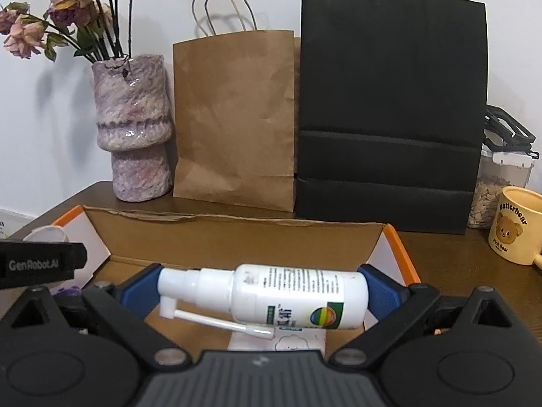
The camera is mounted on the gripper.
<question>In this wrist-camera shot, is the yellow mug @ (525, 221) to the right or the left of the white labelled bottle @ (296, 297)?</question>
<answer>Right</answer>
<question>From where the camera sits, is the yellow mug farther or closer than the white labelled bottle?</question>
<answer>Farther</answer>
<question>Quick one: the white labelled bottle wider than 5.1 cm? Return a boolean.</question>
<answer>False</answer>
